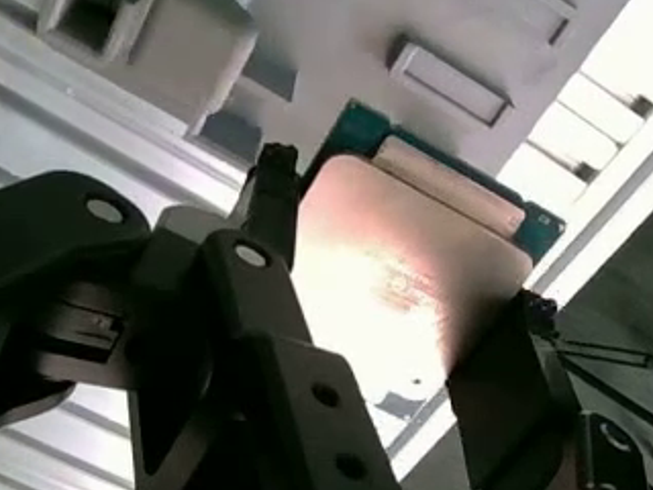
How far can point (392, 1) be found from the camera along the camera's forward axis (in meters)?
0.361

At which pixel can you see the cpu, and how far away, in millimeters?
(409, 270), 142 millimeters

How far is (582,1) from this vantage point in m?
0.357

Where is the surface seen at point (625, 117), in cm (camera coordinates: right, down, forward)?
(14.2, -6.0, 39.0)

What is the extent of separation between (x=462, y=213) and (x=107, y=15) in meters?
0.261

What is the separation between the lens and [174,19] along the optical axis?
228mm

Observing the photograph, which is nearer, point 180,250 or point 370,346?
point 180,250

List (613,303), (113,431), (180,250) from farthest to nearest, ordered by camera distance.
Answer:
(613,303)
(113,431)
(180,250)

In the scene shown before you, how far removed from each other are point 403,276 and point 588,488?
0.174 feet

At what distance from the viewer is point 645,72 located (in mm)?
379

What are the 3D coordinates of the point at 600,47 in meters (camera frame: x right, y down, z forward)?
(0.125, -0.089, 0.375)

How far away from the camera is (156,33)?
229mm

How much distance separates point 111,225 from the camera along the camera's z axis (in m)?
0.104

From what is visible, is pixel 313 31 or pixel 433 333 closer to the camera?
pixel 433 333

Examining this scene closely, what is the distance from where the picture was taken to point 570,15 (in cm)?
35.0

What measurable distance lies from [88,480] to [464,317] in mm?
425

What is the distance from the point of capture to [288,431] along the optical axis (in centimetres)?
7.7

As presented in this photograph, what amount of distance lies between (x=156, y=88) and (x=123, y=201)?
13.5 centimetres
